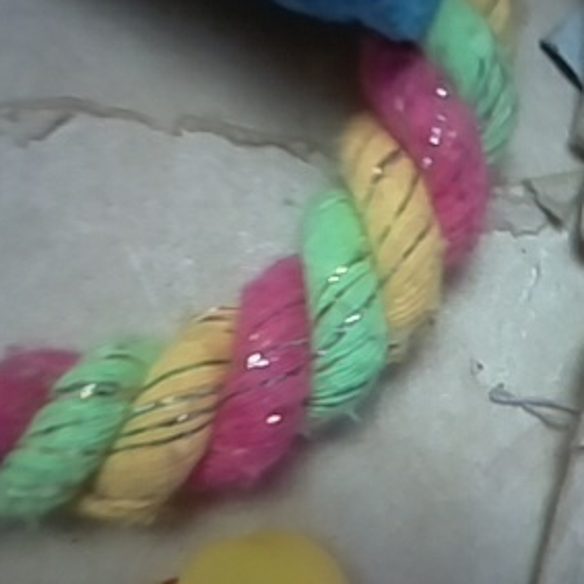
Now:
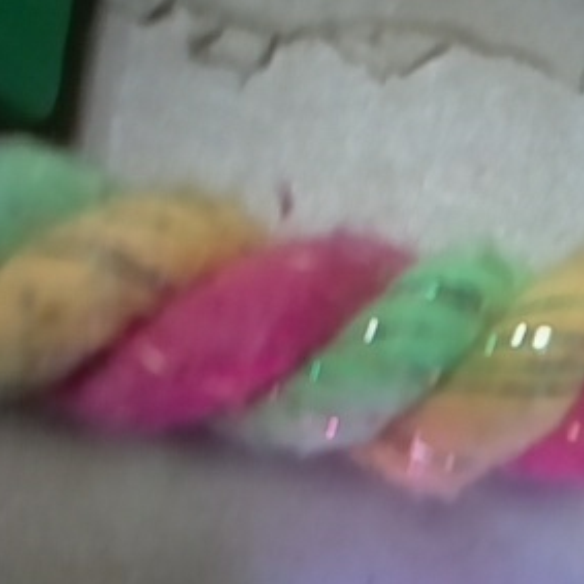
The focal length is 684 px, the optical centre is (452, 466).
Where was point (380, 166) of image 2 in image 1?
[29, 210]
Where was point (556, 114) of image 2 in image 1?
[159, 155]
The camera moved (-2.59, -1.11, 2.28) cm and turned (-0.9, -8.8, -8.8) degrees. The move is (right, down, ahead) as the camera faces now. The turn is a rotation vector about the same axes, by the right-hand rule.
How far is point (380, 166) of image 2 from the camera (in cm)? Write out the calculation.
Match in image 1: (29, 210)
Lens distortion: too large to triangulate
Depth ≈ 6.0 cm
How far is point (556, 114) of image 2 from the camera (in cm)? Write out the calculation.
Match in image 1: (159, 155)
Lens distortion: too large to triangulate
Depth ≈ 6.0 cm
